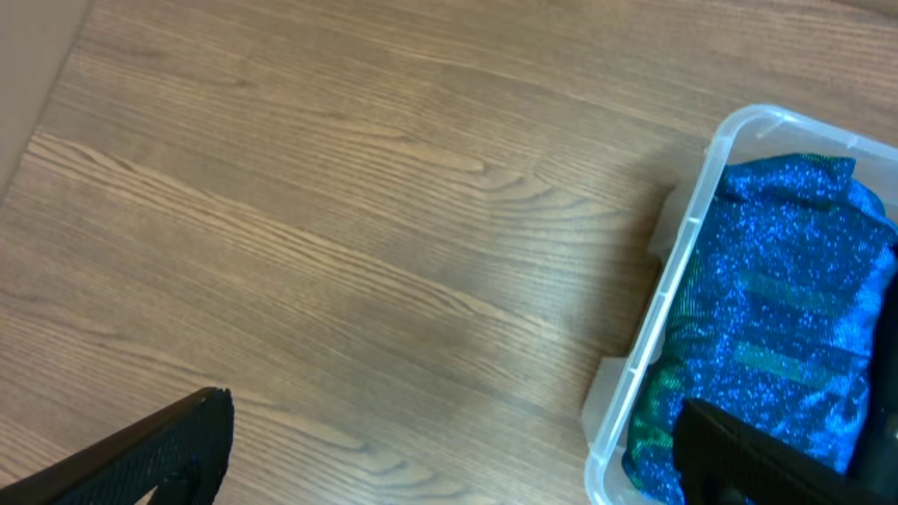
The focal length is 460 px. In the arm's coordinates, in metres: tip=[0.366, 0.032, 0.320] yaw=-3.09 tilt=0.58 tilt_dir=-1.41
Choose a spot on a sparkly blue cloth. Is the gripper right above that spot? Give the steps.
Sparkly blue cloth: at (790, 267)
Spot straight below the gripper: (474, 335)
Gap right in the picture ≈ 0.203 m
Gap up in the picture ≈ 0.051 m
Picture right, in the arm's axes = (cos(yaw), sin(yaw)) = (cos(-3.09), sin(-3.09)) = (-0.999, -0.052)
Picture up, in the arm's axes = (-sin(yaw), cos(yaw)) = (0.052, -0.999)
Move = gap right × picture right + gap up × picture up = 0.203 × (-0.999, -0.052) + 0.051 × (0.052, -0.999) = (-0.200, -0.062) m
Goal = tip + move = (0.366, 0.032) + (-0.200, -0.062) = (0.166, -0.030) m
Length of the move = √((-0.200)² + (-0.062)²) = 0.209 m
Lined up (within 0.02 m)? 0.209 ≥ 0.02, so no
